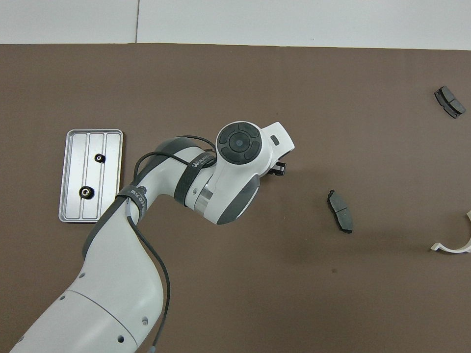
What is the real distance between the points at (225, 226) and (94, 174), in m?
0.36
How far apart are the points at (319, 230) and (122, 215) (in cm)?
51.6
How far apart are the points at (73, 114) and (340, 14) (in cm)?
78.3
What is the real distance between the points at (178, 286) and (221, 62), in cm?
60.5
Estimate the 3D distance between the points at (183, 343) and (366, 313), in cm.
45.6
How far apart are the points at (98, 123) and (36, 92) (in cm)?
19.6
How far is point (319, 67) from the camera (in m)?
0.93
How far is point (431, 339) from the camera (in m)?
0.82
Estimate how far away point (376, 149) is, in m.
0.89
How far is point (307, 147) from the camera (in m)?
0.89
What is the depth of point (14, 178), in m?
0.87
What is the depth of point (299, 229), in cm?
86.0
